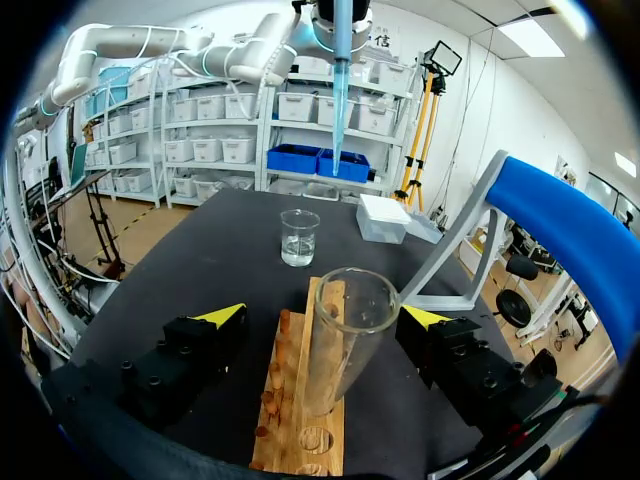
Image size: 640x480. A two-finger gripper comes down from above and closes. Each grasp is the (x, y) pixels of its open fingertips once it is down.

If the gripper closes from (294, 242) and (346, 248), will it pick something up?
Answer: No

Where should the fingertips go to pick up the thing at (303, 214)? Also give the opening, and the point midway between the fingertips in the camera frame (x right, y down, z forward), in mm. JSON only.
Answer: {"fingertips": [[273, 231], [323, 236]], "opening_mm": 87, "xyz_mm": [-44, 0, 361]}

